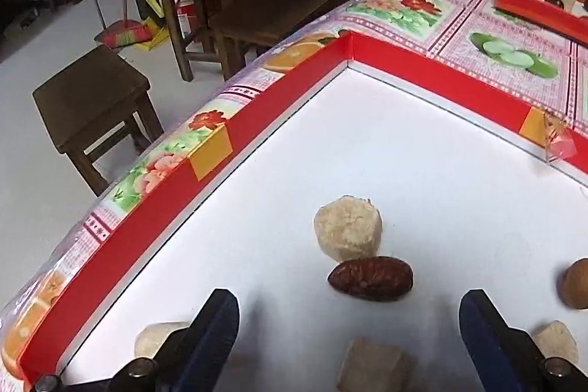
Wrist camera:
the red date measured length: 3.1 cm.
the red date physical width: 1.6 cm.
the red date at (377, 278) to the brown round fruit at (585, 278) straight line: 8.7 cm.
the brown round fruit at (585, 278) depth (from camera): 12.2 cm.
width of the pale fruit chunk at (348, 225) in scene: 2.5 cm.
